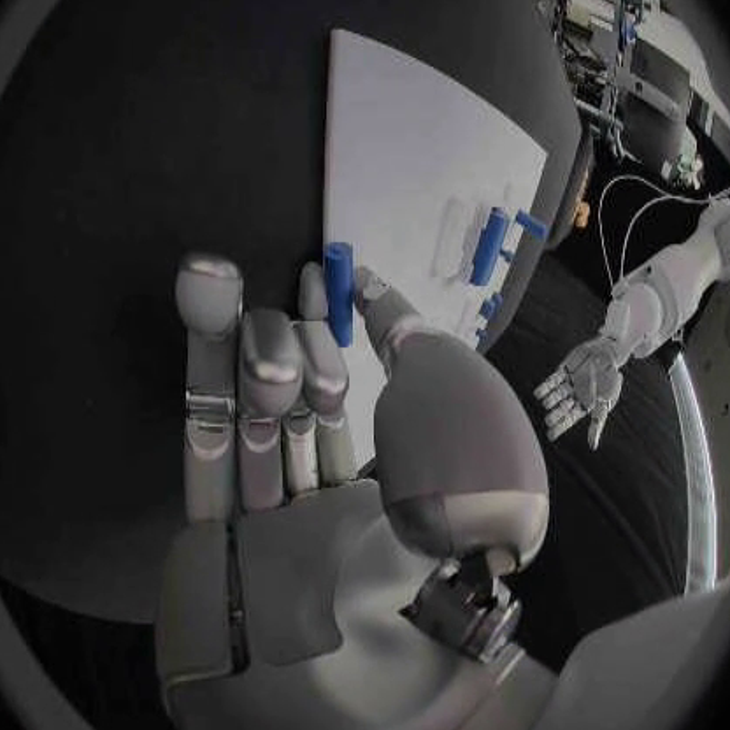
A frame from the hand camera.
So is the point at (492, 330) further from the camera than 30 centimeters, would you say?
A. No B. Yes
B.
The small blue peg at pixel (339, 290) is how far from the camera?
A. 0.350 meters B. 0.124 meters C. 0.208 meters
B.
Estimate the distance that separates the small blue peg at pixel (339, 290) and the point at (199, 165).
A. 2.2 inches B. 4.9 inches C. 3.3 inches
C.
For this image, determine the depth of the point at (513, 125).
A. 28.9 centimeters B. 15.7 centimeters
B.
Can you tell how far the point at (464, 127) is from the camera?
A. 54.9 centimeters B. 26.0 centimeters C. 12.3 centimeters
C.
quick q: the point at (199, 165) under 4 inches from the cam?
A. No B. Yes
B.
